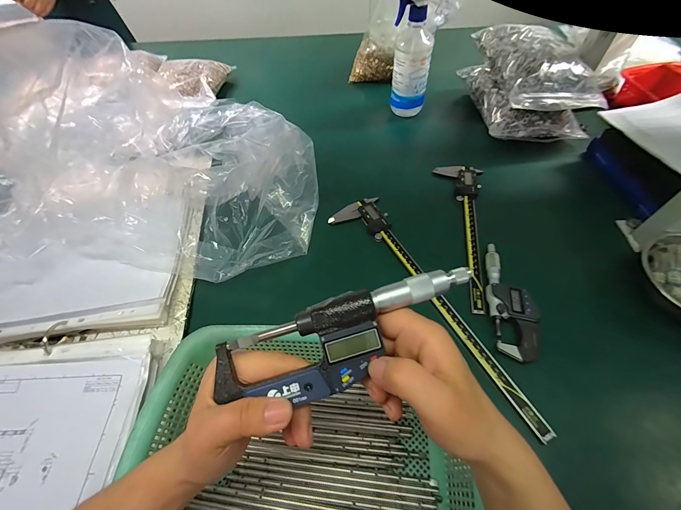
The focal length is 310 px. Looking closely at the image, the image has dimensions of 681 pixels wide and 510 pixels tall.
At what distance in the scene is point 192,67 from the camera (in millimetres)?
731

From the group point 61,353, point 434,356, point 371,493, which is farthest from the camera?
point 61,353

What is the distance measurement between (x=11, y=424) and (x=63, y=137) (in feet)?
1.321

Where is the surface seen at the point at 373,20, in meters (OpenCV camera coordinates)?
(0.071, -0.500, 0.658)

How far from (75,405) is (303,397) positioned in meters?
0.306

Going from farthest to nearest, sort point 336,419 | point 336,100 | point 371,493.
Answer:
point 336,100
point 336,419
point 371,493

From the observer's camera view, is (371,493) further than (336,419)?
No

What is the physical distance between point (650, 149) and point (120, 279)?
811 millimetres

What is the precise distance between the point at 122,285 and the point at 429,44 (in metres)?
0.666

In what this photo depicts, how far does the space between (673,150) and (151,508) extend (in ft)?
2.418

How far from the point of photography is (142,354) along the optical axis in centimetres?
35.4

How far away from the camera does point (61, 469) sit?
0.302 meters

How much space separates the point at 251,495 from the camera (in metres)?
0.291

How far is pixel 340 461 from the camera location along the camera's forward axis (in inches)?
12.01

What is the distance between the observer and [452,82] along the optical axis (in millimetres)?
790

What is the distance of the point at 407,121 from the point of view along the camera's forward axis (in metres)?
0.714

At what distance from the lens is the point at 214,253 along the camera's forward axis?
1.422 feet

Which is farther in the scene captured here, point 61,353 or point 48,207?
point 48,207

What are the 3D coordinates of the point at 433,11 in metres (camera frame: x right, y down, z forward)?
(0.194, -0.509, 0.644)

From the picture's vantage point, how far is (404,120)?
71.5 centimetres

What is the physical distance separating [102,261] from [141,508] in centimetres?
39.5

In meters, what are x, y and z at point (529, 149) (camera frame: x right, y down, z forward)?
(0.368, -0.206, 0.602)

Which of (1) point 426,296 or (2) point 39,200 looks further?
(2) point 39,200
